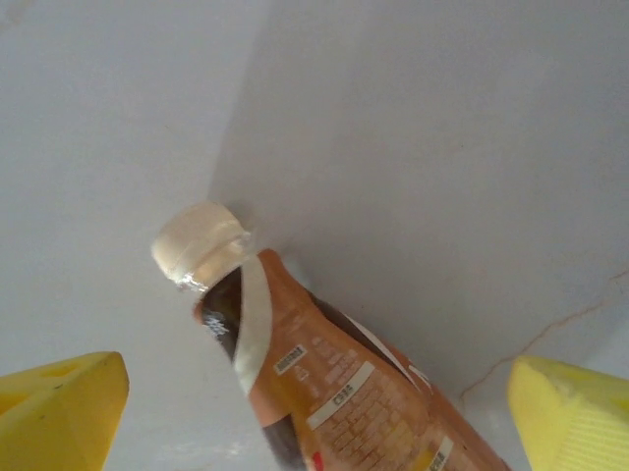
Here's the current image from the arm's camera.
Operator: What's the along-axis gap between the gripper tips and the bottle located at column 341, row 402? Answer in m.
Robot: 0.010 m.
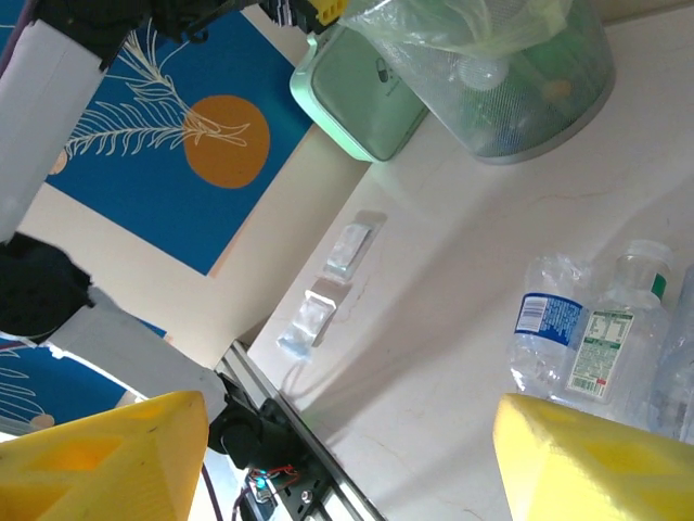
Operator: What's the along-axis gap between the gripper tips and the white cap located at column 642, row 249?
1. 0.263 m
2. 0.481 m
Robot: 1.
